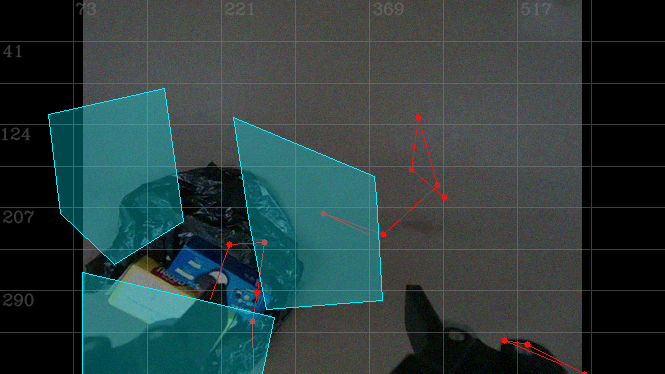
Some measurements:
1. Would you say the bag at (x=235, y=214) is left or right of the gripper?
Left
